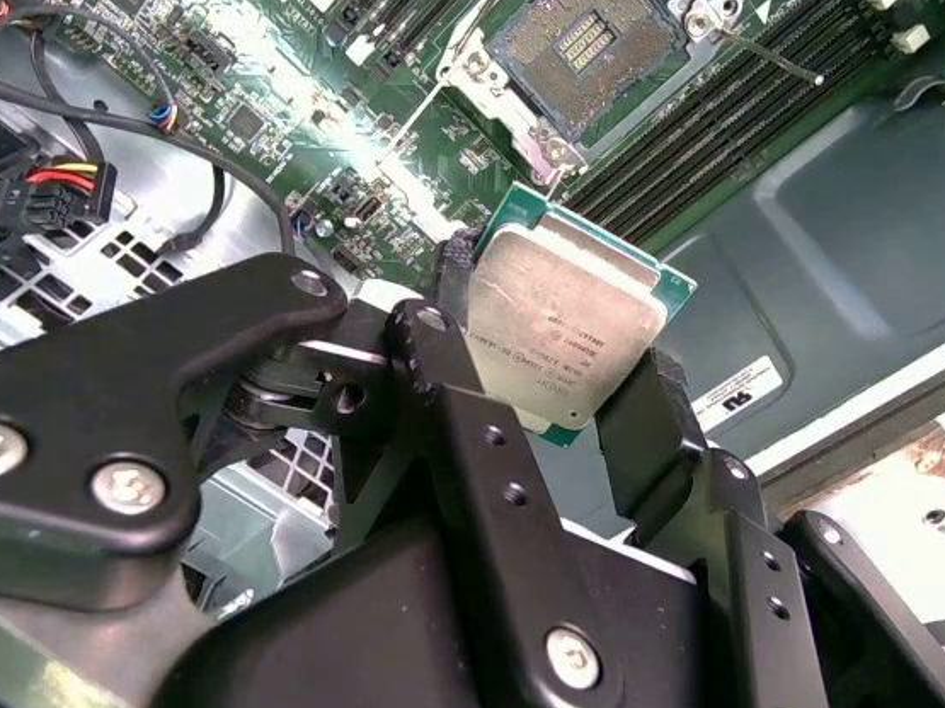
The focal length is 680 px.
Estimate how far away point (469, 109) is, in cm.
27.3
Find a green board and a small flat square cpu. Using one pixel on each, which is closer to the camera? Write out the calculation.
Green board: at (269, 62), depth ~ 26.4 cm
Small flat square cpu: at (574, 300), depth ~ 14.6 cm
Comparison: 14.6 < 26.4
Closer: small flat square cpu
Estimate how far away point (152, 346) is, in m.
0.081
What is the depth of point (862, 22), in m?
0.248
